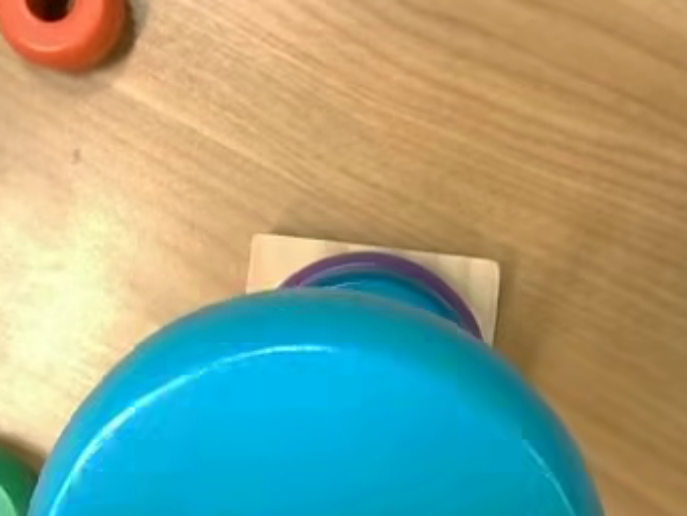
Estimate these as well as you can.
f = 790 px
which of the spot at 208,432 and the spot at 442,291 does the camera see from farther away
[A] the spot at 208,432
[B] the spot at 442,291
B
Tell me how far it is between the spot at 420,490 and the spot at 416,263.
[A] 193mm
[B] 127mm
A
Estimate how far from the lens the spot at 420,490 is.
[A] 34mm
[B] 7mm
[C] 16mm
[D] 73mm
D
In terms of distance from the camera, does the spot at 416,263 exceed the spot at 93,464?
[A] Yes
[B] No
A
